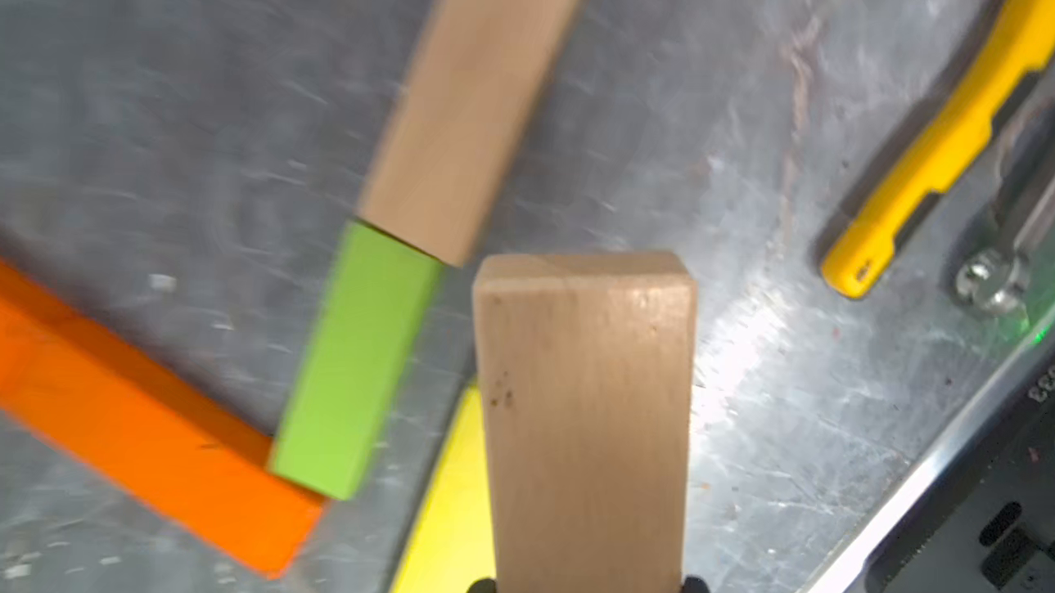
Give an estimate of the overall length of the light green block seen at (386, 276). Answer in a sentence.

The longest measurement of the light green block seen at (386, 276) is around 76 millimetres.

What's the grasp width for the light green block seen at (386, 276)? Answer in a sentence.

The light green block seen at (386, 276) is approximately 27 millimetres in width.

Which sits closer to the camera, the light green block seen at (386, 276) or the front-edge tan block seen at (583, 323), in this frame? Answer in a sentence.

Looking at the light green block seen at (386, 276) and the front-edge tan block seen at (583, 323), what sits nearer the lens is the front-edge tan block.

